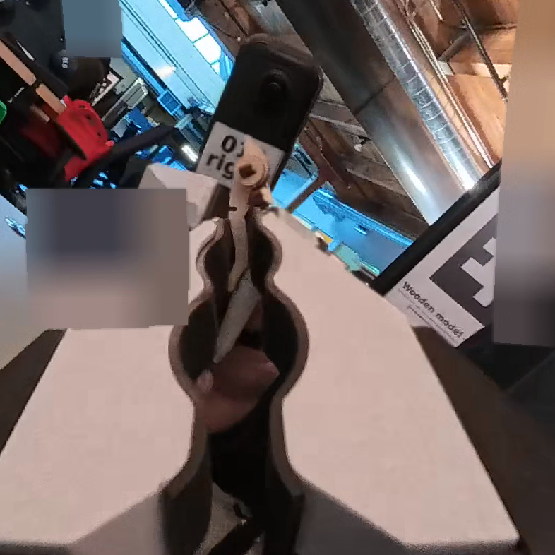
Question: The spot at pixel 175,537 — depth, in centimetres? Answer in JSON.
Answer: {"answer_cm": 7.1}

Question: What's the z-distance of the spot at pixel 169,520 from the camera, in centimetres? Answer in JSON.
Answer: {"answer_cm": 6.9}

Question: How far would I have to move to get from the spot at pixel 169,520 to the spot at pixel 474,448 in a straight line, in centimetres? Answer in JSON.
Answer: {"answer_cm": 4.0}

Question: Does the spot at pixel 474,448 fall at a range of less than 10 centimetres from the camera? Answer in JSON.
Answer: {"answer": true}

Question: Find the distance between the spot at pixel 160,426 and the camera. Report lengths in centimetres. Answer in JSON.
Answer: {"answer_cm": 7.6}

